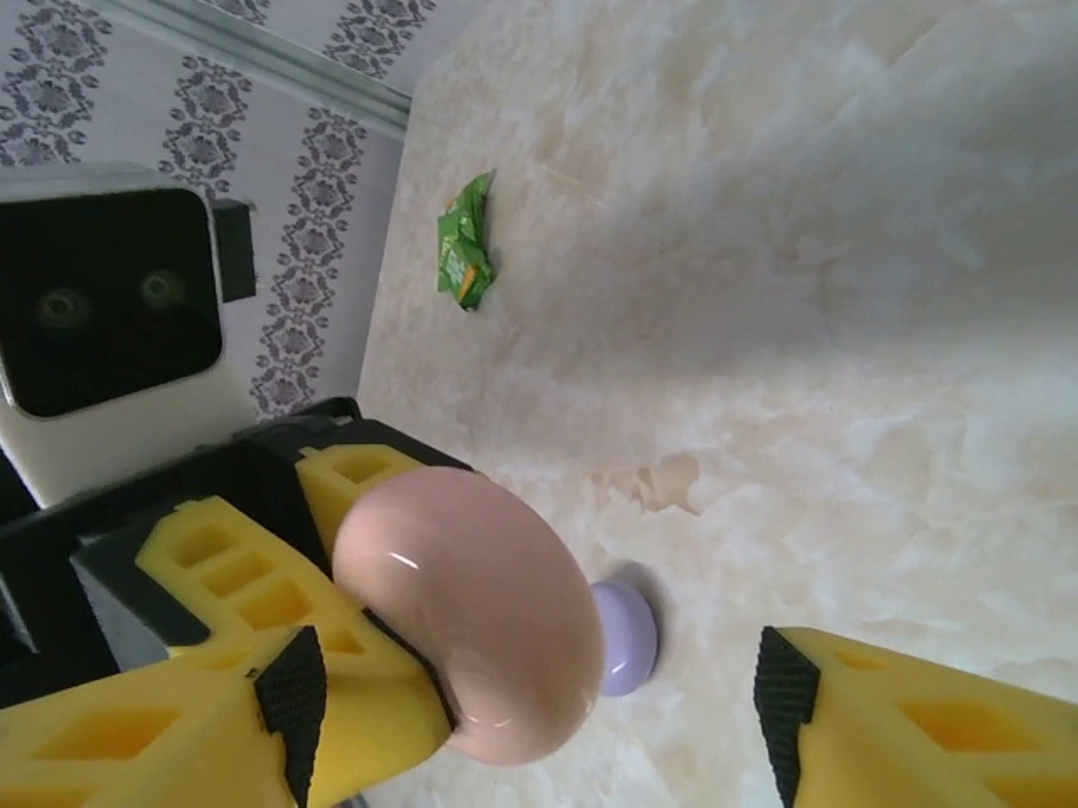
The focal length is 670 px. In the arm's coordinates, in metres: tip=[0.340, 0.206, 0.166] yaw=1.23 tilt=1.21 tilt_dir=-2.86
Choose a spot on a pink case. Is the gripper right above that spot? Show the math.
Pink case: at (474, 615)
Where the gripper would land: (543, 661)
Error right in the picture ≈ -0.001 m
Error up in the picture ≈ 0.006 m
Picture right, in the arm's axes = (cos(yaw), sin(yaw)) = (cos(1.23), sin(1.23)) = (0.334, 0.942)
Picture up, in the arm's axes = (-sin(yaw), cos(yaw)) = (-0.942, 0.334)
Move = error right × picture right + error up × picture up = -0.001 × (0.334, 0.942) + 0.006 × (-0.942, 0.334) = (-0.006, 0.001) m
Target = tip + move = (0.340, 0.206) + (-0.006, 0.001) = (0.334, 0.207) m
Length of the move = √((-0.006)² + 0.001²) = 0.006 m
Lined up (within 0.02 m)? 0.006 < 0.02, so yes
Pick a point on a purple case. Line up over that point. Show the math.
Purple case: at (627, 637)
Where the gripper would land: (543, 661)
Error right in the picture ≈ -0.141 m, ignoring height (the point only appears right of the landing spot because of the viewpoint)
Error up in the picture ≈ 0.019 m
Picture right, in the arm's axes = (cos(yaw), sin(yaw)) = (cos(1.23), sin(1.23)) = (0.334, 0.942)
Picture up, in the arm's axes = (-sin(yaw), cos(yaw)) = (-0.942, 0.334)
Move = error right × picture right + error up × picture up = -0.141 × (0.334, 0.942) + 0.019 × (-0.942, 0.334) = (-0.065, -0.126) m
Target = tip + move = (0.340, 0.206) + (-0.065, -0.126) = (0.275, 0.080) m
Length of the move = √((-0.065)² + (-0.126)²) = 0.142 m
Lined up to begin with (within 0.02 m)? 0.142 ≥ 0.02, so no
